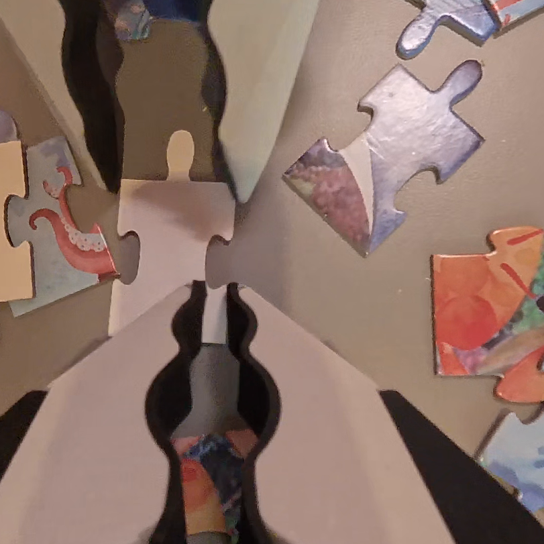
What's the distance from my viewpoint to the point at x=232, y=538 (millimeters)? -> About 141 millimeters.
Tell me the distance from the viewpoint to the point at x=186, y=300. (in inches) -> About 4.7 inches.
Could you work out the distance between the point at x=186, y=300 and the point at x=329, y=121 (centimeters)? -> About 7.7 centimeters.
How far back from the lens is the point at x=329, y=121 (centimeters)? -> About 16.8 centimeters.
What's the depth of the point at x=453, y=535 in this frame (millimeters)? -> About 69 millimeters.
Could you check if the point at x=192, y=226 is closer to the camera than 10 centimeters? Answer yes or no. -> No.
